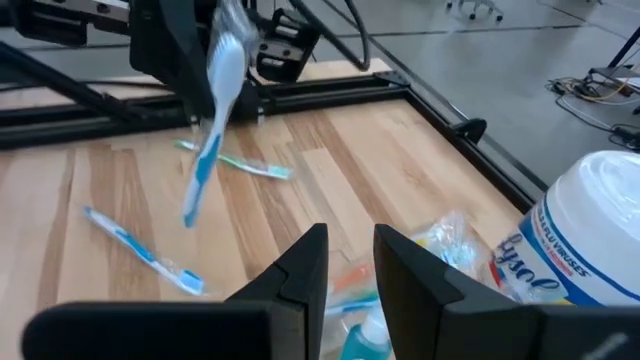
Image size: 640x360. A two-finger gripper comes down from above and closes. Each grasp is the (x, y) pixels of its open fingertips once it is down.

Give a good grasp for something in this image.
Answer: [[171, 304], [203, 265]]

